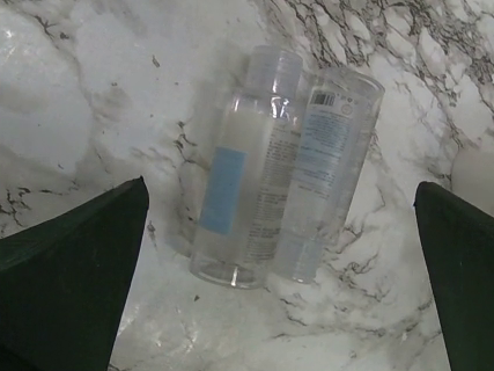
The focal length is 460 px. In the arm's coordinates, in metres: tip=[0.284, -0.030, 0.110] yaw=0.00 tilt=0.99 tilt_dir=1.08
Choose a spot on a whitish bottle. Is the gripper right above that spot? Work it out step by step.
Whitish bottle: at (236, 237)
Spot straight below the gripper: (172, 163)
Offset right in the picture ≈ 0.017 m
Offset up in the picture ≈ -0.032 m
Picture right, in the arm's axes = (cos(yaw), sin(yaw)) = (cos(0.00), sin(0.00)) = (1.000, 0.000)
Picture up, in the arm's axes = (-sin(yaw), cos(yaw)) = (0.000, 1.000)
Move = offset right · picture right + offset up · picture up = 0.017 · (1.000, 0.000) + (-0.032) · (0.000, 1.000) = (0.017, -0.032) m
New position = tip + move = (0.284, -0.030) + (0.017, -0.032) = (0.301, -0.062) m
Distance to move = √(0.017² + (-0.032)²) = 0.036 m
Lined up (within 0.02 m)? 0.036 ≥ 0.02, so no
